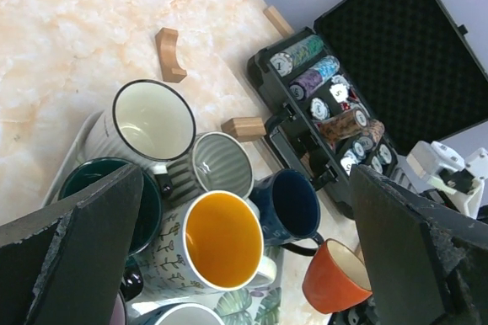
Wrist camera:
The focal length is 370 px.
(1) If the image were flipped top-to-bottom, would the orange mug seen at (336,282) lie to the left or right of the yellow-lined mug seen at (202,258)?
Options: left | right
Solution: right
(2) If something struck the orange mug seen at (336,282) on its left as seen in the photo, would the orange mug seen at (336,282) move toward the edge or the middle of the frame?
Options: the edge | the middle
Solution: the edge
